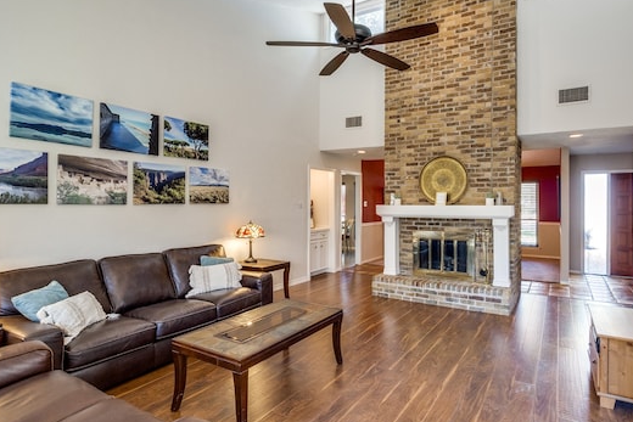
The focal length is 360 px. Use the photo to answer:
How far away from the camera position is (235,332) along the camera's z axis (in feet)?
8.70

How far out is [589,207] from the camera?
6.76 m

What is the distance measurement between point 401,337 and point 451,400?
1.23 m

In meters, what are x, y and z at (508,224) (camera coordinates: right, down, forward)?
(2.64, 0.18, 4.71)

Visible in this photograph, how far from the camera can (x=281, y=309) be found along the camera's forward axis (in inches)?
126

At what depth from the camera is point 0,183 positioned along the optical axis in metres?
3.15

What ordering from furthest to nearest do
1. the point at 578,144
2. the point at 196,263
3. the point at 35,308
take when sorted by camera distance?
the point at 578,144
the point at 196,263
the point at 35,308

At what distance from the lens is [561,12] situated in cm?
452

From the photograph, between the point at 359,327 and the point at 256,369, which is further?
the point at 359,327

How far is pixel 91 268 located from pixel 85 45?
2.16 meters

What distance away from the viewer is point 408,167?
559 centimetres

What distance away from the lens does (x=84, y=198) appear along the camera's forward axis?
144 inches

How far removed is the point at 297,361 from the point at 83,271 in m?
2.15

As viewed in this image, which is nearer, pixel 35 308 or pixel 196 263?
pixel 35 308

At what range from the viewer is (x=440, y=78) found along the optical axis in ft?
17.3

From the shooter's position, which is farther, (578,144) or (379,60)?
(578,144)

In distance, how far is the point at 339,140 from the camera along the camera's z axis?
6377 mm

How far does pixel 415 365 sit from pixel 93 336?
2.62m

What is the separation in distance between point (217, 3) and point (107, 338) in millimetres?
4244

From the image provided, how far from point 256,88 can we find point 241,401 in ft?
14.4

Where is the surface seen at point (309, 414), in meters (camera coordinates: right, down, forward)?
(-0.04, 1.38, 2.42)

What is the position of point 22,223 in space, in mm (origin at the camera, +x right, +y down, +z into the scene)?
(-2548, 106, 3284)

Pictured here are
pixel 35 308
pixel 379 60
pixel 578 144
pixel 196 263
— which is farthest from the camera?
pixel 578 144
